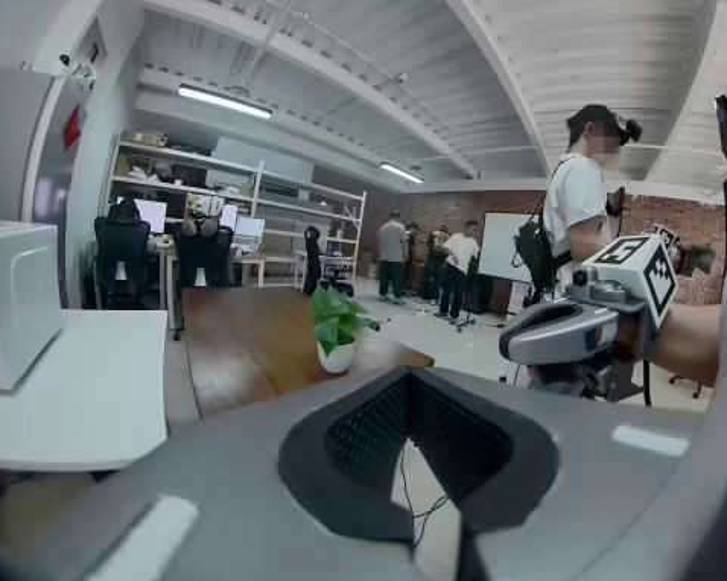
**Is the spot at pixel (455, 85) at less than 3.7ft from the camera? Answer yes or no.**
No

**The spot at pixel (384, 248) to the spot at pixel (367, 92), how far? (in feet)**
Approx. 8.0ft

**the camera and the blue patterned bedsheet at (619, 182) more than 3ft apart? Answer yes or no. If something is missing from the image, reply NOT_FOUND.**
NOT_FOUND

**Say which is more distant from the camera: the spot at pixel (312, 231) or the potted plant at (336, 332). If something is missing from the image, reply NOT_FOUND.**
The spot at pixel (312, 231)

